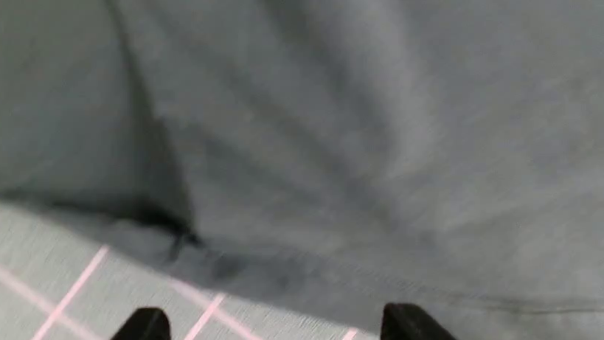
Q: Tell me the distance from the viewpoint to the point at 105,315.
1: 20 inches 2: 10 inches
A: 2
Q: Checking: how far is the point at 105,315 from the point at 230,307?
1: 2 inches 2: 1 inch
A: 1
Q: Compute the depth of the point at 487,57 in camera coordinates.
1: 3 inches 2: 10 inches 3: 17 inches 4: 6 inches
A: 2
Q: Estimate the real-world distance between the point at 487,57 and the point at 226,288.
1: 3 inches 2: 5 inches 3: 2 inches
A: 2
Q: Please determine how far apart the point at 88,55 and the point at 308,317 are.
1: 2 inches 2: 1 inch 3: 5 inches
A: 3
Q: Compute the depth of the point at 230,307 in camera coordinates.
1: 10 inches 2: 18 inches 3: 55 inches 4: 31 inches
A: 1
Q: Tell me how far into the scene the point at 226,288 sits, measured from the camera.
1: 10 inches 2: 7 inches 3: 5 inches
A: 1
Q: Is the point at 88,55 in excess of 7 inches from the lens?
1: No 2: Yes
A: 2
